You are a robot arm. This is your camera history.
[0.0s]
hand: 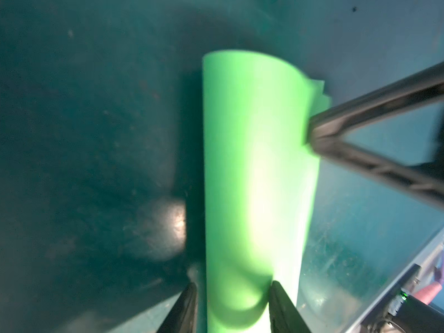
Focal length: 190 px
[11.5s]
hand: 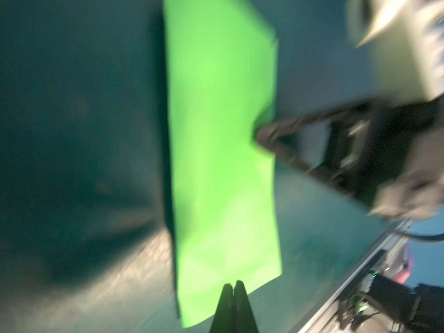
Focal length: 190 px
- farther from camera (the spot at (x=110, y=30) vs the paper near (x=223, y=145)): The paper near (x=223, y=145)
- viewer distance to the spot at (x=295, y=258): 21.5 cm
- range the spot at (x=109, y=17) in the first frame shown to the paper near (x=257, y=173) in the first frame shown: 6.8 cm
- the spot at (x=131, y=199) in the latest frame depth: 11.4 cm
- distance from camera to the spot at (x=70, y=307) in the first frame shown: 7.5 cm
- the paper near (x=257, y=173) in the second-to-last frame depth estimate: 7.3 cm
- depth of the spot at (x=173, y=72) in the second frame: 11.6 cm
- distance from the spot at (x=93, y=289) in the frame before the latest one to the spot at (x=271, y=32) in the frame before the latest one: 13.0 cm
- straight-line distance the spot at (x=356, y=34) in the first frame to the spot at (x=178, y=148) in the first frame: 12.6 cm
